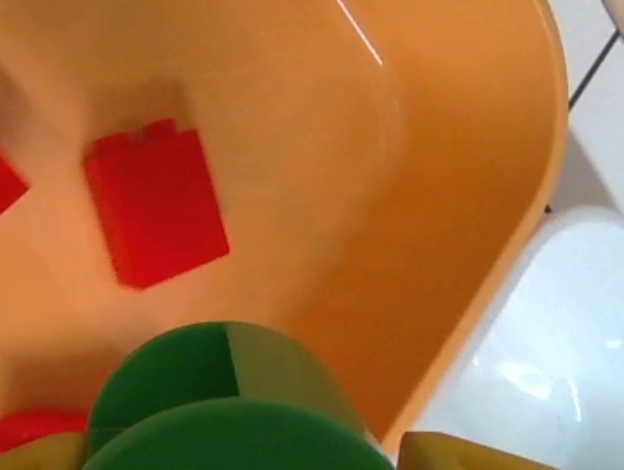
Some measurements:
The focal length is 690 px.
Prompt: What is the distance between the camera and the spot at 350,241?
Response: 24.2 cm

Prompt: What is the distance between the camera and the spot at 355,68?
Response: 24.5 cm

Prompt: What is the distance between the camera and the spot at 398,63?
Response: 24.5 cm

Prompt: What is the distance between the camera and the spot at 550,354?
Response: 30.8 cm

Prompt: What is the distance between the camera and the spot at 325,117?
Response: 24.0 cm

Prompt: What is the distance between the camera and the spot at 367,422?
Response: 18.6 cm

